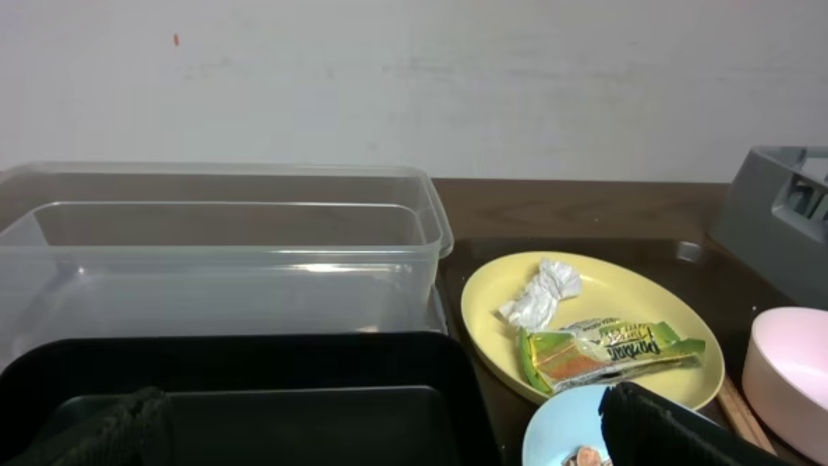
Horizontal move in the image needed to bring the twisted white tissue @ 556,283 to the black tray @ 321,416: left.
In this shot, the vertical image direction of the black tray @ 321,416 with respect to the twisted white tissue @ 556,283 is down.
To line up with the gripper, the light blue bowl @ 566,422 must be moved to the left in this image.
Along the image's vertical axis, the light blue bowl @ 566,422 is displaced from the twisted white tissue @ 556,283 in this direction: down.
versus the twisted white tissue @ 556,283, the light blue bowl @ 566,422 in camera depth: closer
